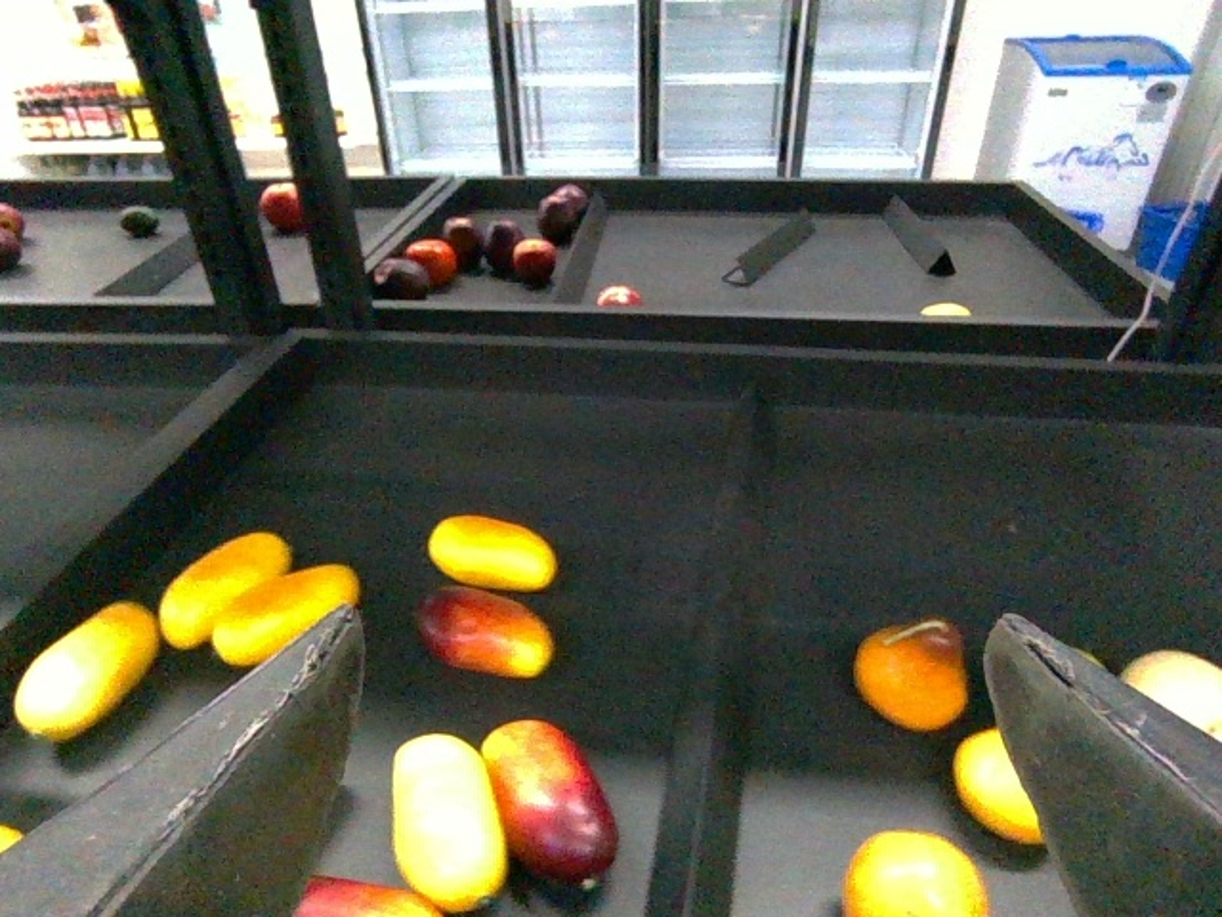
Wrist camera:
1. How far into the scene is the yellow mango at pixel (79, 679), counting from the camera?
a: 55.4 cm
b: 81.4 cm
a: 55.4 cm
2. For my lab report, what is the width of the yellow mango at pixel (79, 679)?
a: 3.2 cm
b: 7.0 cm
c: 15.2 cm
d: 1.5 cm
b: 7.0 cm
